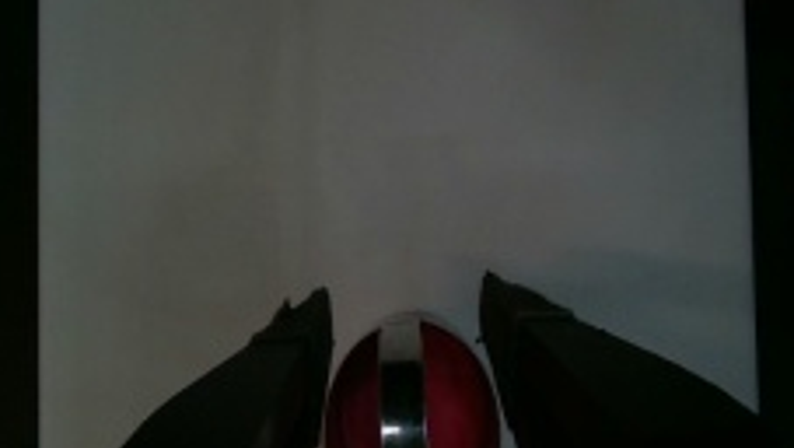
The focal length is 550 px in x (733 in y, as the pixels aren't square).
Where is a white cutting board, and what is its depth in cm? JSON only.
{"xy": [386, 57], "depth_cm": 22.2}
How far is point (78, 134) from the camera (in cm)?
23.2
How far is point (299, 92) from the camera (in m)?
0.223
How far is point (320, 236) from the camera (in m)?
0.221
